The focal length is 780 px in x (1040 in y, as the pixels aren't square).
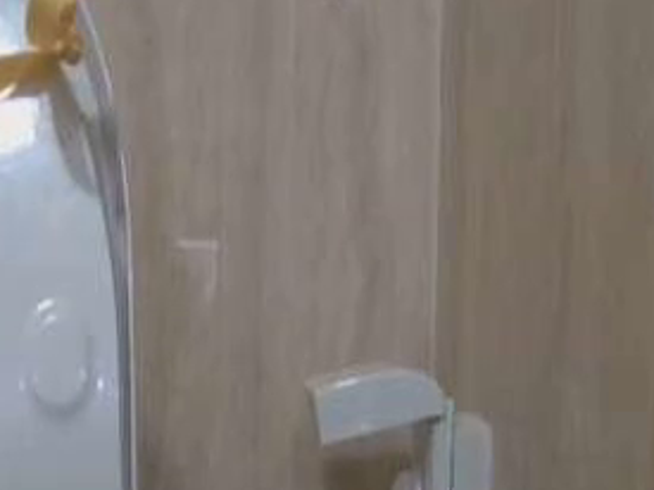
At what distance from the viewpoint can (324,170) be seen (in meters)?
0.760

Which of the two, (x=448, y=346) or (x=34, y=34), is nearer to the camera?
(x=34, y=34)

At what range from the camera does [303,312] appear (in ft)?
2.414

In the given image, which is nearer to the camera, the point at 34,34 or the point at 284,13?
the point at 34,34

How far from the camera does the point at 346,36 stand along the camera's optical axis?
2.568 feet

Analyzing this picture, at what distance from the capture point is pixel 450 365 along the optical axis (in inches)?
29.54

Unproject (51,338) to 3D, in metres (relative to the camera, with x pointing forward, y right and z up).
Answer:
(0.394, -0.144, -0.036)

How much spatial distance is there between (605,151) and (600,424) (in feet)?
0.451

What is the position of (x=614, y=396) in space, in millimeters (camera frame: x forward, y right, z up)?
(509, 186, -74)

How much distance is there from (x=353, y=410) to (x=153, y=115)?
0.283 m

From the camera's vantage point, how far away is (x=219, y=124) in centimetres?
74.8

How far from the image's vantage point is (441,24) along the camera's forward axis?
2.636 ft

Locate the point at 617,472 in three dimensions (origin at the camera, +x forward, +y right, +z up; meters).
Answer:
(0.499, 0.186, -0.110)

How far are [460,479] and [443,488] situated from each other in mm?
40

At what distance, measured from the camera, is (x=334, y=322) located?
0.740m

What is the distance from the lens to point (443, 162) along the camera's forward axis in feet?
2.574

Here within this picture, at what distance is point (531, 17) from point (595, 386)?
0.251 m

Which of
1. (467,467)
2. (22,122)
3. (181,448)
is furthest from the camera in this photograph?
(181,448)

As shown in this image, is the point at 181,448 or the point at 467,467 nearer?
the point at 467,467

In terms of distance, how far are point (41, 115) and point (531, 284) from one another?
388 mm

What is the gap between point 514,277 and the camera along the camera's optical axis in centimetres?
66.7

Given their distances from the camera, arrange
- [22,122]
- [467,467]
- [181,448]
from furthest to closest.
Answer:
[181,448] > [467,467] > [22,122]

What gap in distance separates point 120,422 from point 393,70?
484 mm
